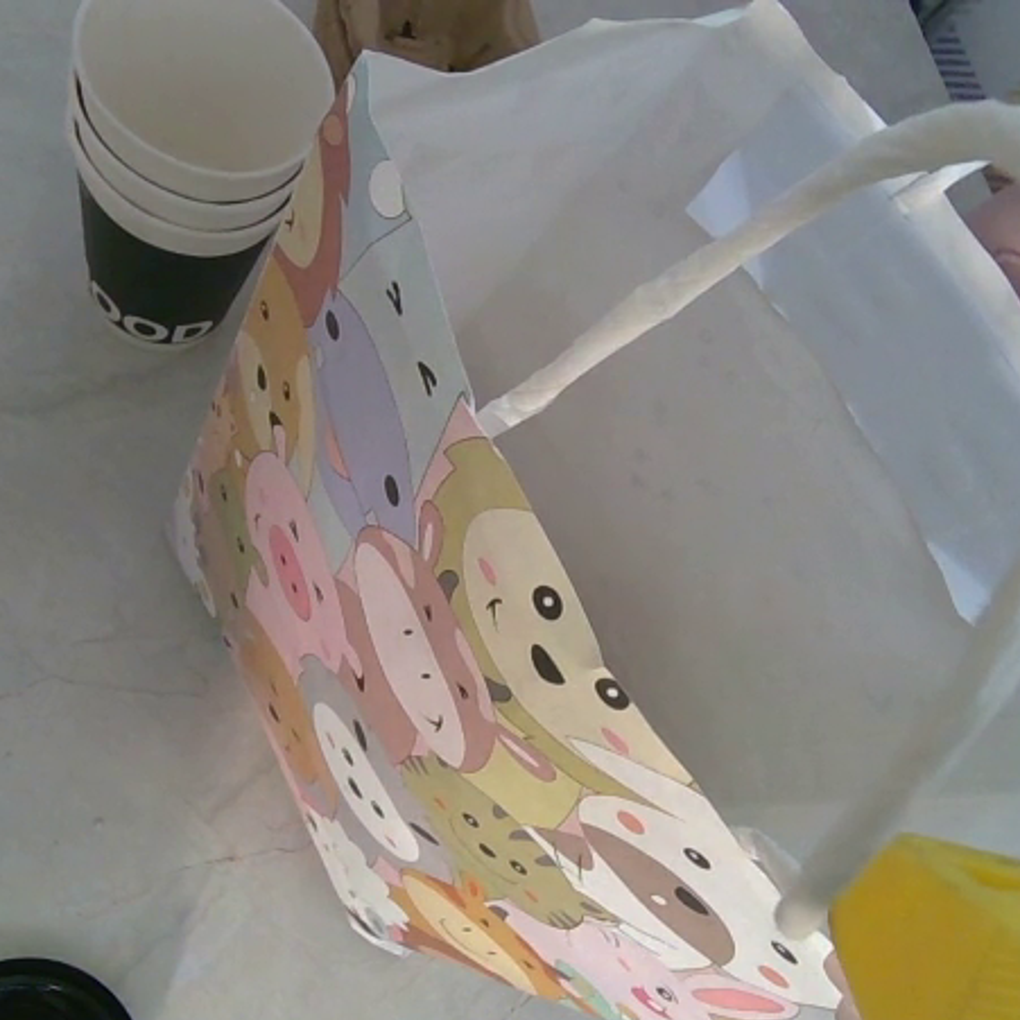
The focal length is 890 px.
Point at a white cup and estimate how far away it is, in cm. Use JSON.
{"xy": [204, 91], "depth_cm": 29.2}
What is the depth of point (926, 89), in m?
0.727
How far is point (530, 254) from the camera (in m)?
0.265
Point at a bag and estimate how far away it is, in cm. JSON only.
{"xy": [507, 824], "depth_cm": 18.6}
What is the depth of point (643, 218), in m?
0.242
